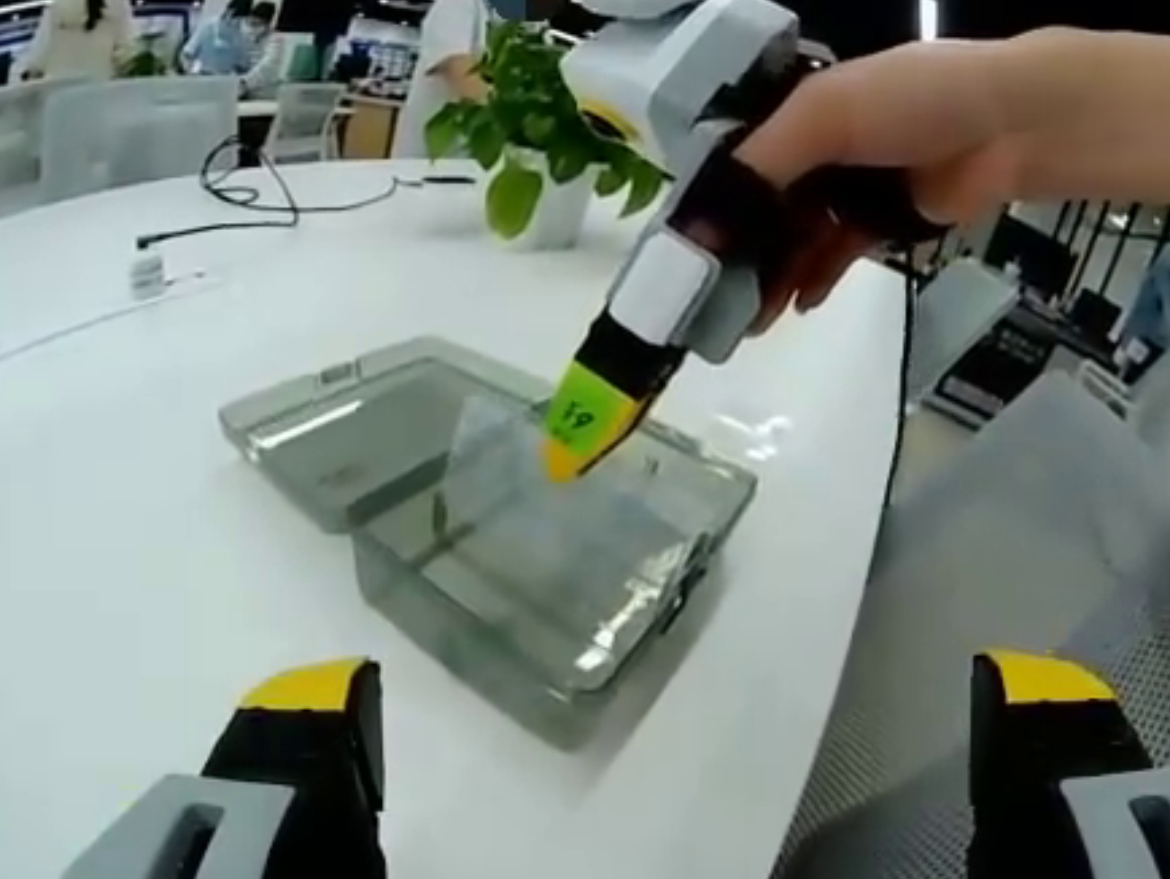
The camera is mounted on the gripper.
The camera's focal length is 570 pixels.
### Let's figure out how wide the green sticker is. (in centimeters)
Around 2.3 cm across.

